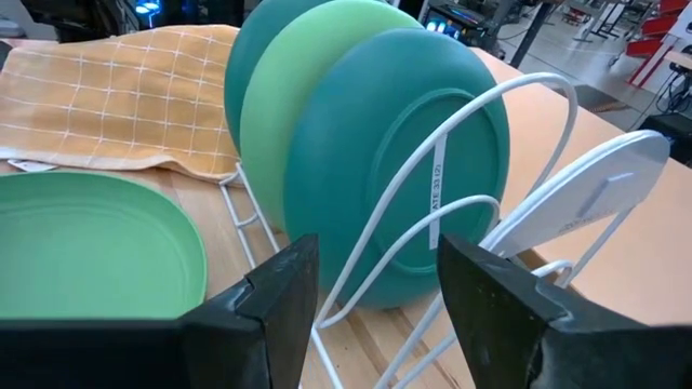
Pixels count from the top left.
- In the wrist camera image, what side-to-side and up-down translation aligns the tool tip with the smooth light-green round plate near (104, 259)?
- 8.8 inches to the left and 4.2 inches down in the gripper's frame.
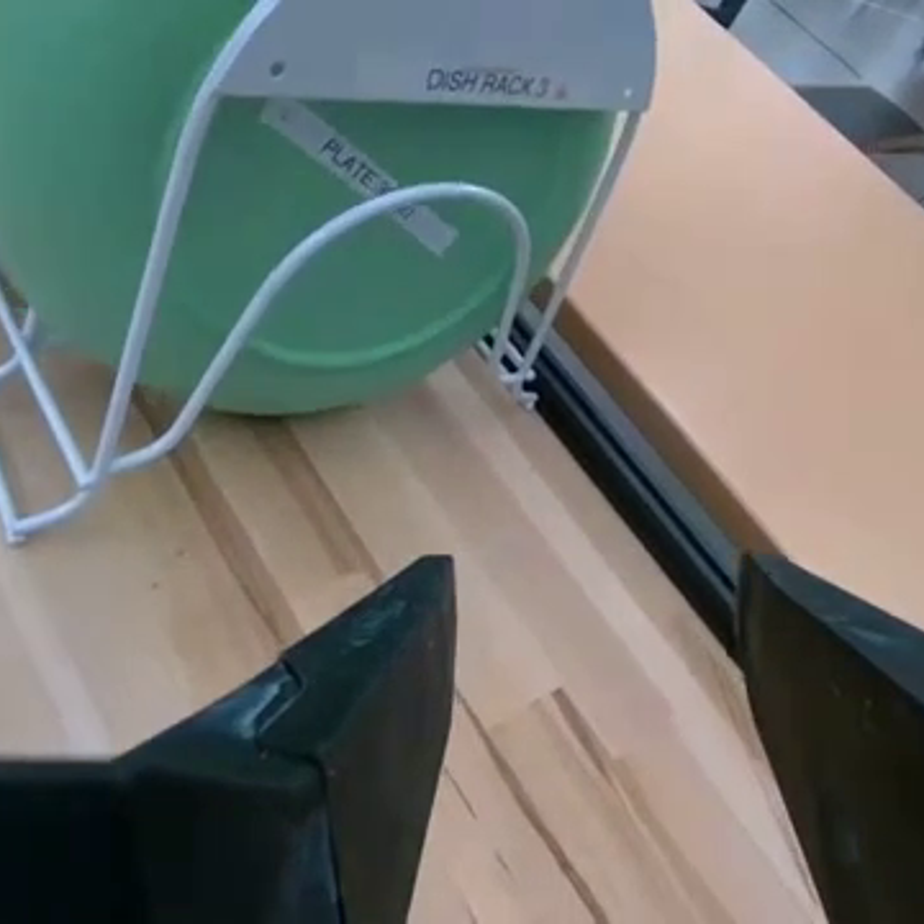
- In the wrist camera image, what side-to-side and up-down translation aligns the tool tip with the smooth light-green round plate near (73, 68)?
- 4.9 inches to the left and 2.9 inches up in the gripper's frame.
